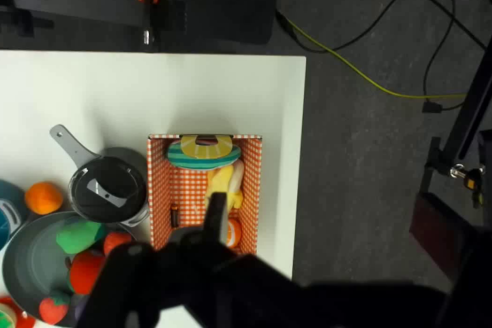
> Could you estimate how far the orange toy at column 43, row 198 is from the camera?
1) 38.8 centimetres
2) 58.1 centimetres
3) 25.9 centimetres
2
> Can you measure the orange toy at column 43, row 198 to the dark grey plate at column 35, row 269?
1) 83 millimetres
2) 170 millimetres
2
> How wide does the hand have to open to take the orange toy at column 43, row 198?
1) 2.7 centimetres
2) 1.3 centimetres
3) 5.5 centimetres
3
